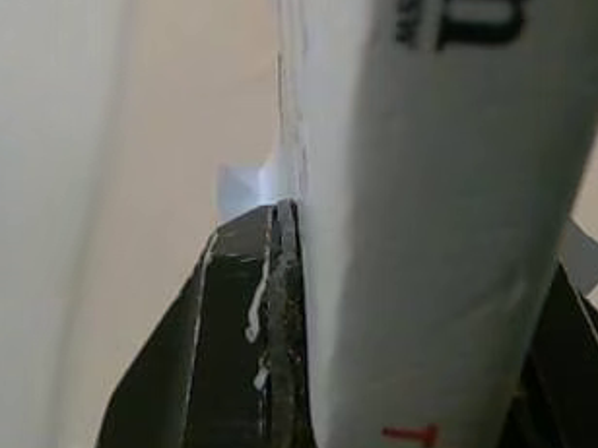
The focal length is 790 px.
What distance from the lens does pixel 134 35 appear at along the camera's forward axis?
941 millimetres

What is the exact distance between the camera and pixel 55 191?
0.920 metres

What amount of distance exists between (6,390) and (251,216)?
873 millimetres

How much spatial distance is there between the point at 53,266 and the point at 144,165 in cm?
17.3

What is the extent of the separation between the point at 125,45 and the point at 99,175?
0.542 feet

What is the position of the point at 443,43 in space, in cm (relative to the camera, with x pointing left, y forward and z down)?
(-0.9, 4.8, -1.1)

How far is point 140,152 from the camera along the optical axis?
34.08 inches

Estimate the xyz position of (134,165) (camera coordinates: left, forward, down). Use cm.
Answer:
(18.0, 86.7, -6.4)

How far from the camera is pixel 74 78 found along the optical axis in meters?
0.944

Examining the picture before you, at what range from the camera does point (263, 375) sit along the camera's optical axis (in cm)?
6.6

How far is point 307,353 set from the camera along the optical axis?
0.067 m

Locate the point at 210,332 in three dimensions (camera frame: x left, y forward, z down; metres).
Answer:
(0.008, 0.070, 0.009)

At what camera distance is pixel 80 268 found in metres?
0.924

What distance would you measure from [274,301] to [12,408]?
2.912 ft

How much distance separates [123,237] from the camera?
33.59 inches

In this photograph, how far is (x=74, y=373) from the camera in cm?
88.1

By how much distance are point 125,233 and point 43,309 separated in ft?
0.466
